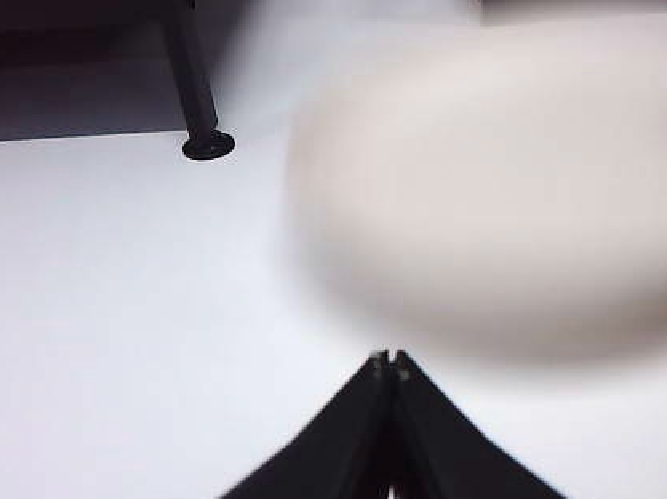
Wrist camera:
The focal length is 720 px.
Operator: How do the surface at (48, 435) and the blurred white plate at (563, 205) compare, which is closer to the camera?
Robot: The surface at (48, 435)
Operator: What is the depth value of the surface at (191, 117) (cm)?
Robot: Approx. 39.0 centimetres
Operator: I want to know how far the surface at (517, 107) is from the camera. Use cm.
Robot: Approx. 41.3 centimetres
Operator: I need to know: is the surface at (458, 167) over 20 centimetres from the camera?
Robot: Yes
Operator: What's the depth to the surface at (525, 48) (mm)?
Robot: Approx. 481 millimetres
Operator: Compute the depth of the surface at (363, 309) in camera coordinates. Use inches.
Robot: Approx. 11.4 inches
